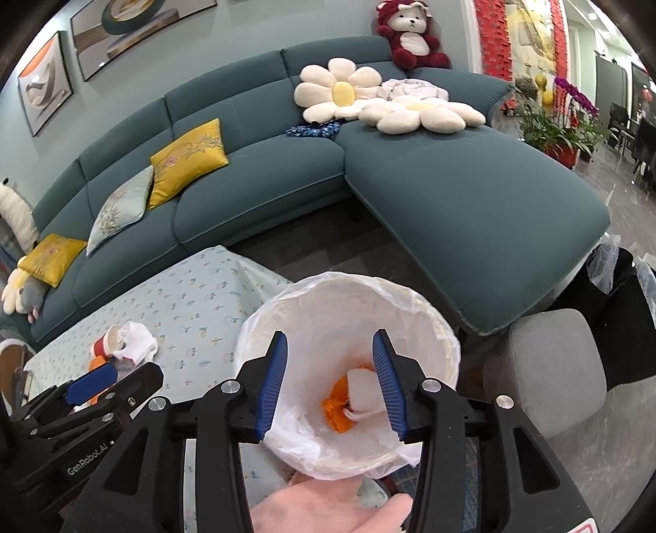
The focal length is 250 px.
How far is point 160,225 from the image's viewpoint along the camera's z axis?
0.812 m

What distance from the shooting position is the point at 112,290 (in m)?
0.787

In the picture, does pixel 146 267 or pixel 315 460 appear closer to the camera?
pixel 315 460

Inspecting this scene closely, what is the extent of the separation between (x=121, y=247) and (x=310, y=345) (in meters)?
0.934

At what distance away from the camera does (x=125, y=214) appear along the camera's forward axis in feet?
2.690

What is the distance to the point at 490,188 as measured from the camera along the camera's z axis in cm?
50.2

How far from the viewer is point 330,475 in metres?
0.185

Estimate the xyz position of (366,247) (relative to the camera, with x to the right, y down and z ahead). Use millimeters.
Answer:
(154, -118, 1047)

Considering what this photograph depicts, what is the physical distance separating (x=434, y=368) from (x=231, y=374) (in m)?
0.261

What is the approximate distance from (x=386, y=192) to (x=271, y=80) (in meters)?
1.077

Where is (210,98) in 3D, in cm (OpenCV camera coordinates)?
(-65.1, -96.7, 102.5)

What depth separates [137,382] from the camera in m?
0.104

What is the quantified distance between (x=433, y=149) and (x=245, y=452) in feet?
2.717

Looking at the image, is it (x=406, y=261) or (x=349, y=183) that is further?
(x=406, y=261)

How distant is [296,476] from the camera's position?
0.712 feet

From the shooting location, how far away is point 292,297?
0.338m

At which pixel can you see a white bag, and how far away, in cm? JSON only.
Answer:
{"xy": [328, 304], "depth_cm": 36.7}

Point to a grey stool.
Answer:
(550, 361)

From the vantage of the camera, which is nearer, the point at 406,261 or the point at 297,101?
the point at 406,261
